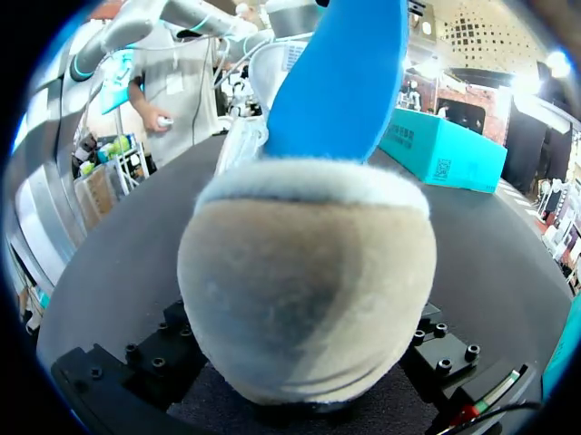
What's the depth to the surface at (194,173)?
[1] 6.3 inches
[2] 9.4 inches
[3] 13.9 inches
3
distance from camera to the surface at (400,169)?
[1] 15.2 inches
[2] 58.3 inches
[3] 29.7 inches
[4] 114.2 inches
1
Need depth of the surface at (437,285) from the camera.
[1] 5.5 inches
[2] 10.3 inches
1
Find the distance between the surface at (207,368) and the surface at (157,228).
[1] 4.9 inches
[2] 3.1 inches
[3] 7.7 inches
3
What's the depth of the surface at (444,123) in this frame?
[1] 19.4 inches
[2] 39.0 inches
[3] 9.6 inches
3
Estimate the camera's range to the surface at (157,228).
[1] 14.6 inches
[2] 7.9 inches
2
